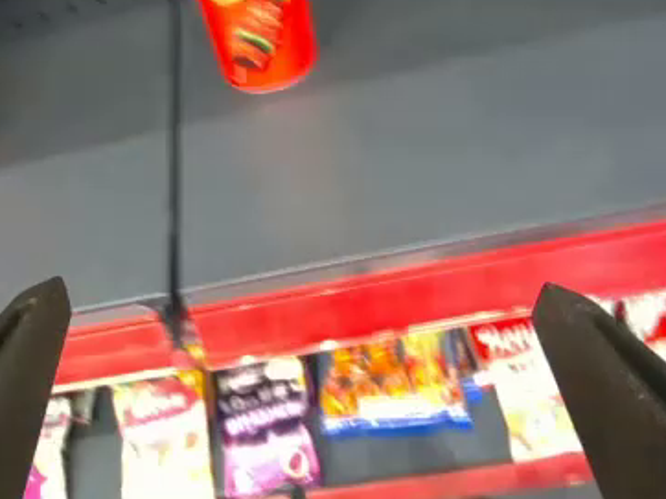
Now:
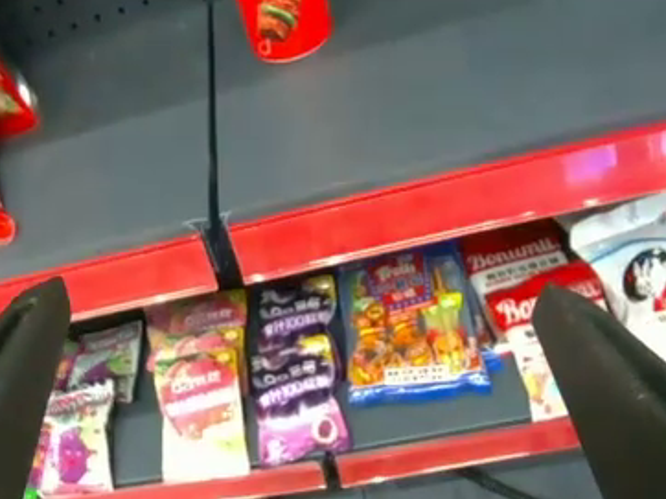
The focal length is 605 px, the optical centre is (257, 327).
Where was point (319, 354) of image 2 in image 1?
[291, 378]
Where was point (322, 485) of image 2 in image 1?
out of view
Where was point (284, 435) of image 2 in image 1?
[252, 466]
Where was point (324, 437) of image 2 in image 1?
[295, 471]
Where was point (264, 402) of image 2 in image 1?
[231, 429]
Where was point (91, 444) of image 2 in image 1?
[45, 470]
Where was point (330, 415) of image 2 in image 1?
[301, 447]
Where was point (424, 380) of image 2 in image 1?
[401, 414]
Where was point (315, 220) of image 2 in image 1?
[291, 305]
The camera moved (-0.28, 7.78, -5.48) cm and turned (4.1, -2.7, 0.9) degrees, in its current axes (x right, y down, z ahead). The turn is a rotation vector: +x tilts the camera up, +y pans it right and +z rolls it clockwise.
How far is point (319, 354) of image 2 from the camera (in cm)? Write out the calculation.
In image 1: (291, 378)
Lens distortion: small
Without the rotation = (291, 378) rotated by (-4.1, 2.7, -0.9) degrees = (321, 421)
Shift in y = 421 − 354 = 67 px
Pixels from centre = 421 − 327 = 94 px
Depth = (focal length × move down − pixels from centre × move ahead) ÷ shift = (605 × 7.78 − 94 × (-5.48)) ÷ 67 = (4706.9 − (-515.12)) ÷ 67 = 5222.02 ÷ 67 = 77.9 cm
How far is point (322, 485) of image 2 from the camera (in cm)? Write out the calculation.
In image 1: out of view, so can't triangulate
Depth ≈ 73.8 cm
